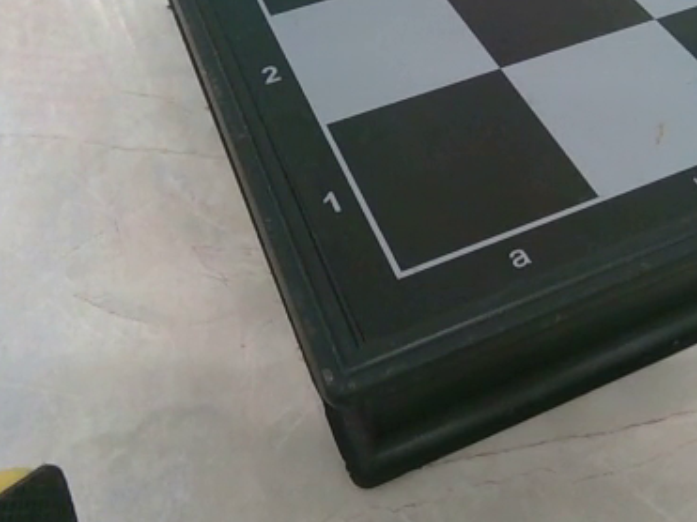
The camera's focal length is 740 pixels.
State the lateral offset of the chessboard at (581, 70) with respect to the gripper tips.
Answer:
1.3 inches right
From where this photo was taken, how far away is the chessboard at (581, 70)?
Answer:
roughly 6.2 inches
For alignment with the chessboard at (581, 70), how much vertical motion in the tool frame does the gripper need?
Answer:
1.4 inches up
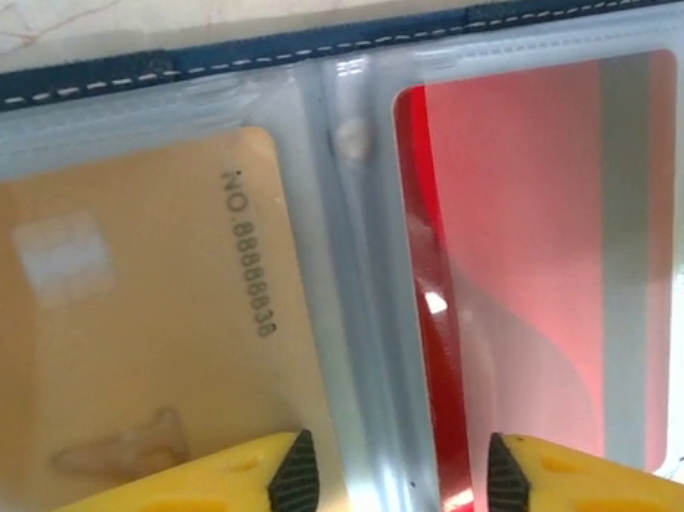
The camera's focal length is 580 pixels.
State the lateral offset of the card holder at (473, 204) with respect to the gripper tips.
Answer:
0.5 inches right
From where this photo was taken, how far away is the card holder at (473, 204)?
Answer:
roughly 3.6 inches
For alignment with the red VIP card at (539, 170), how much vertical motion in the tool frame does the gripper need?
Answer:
1.7 inches up
